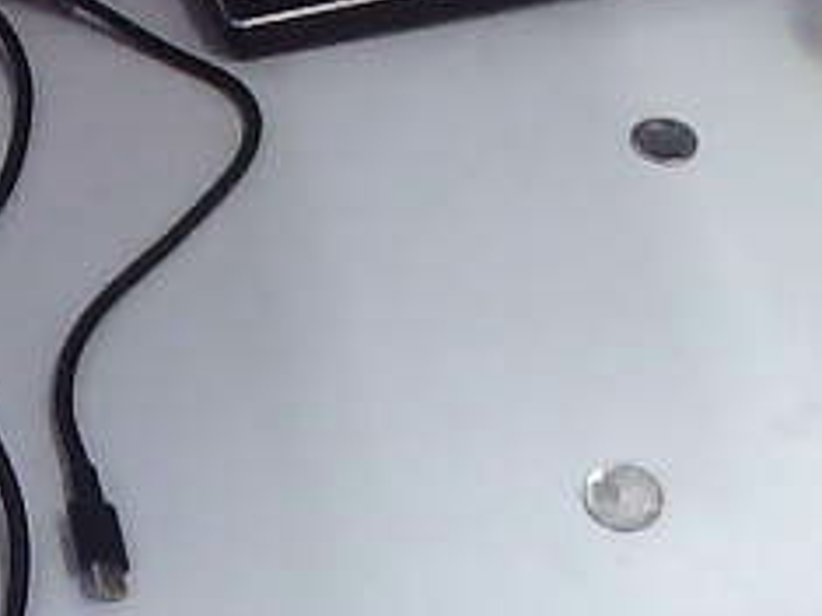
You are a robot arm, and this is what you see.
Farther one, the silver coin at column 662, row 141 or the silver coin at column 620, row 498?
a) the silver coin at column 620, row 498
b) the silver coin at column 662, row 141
b) the silver coin at column 662, row 141
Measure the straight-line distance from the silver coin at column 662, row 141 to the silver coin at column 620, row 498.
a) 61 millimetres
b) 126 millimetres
b) 126 millimetres
